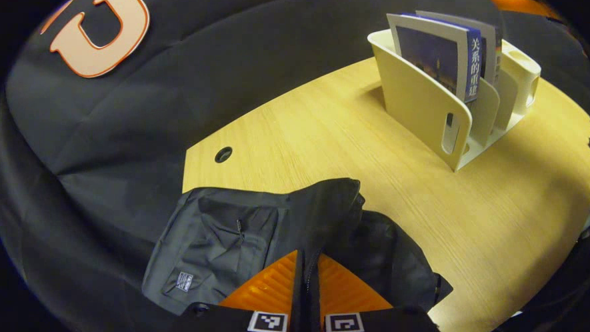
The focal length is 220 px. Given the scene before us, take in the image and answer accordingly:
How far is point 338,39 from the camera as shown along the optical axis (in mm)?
530

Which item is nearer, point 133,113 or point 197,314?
point 197,314

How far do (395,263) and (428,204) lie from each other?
5.56 inches

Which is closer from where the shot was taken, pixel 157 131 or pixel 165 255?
pixel 165 255

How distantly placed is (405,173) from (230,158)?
0.417 m

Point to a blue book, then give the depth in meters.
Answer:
[436, 54], 0.215 meters

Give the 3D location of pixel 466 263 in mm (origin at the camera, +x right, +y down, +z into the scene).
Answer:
(240, 154, 198)

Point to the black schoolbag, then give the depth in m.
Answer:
(253, 234), 0.309 m

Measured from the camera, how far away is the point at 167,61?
0.420m

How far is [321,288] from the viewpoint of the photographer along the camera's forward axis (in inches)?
3.87

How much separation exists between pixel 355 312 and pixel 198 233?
1.092 ft

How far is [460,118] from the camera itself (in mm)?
214

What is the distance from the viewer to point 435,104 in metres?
0.251

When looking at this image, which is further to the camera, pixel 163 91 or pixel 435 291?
pixel 163 91

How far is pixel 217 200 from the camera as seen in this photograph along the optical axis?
15.11 inches

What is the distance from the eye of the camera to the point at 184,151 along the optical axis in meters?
0.669

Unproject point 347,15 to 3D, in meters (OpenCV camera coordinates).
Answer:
(0.143, -0.500, 0.459)

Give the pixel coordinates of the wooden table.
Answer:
(346,154)

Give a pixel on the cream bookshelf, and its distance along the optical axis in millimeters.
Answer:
(426, 107), 281 millimeters

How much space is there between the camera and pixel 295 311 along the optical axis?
76 mm

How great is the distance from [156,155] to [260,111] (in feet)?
1.319
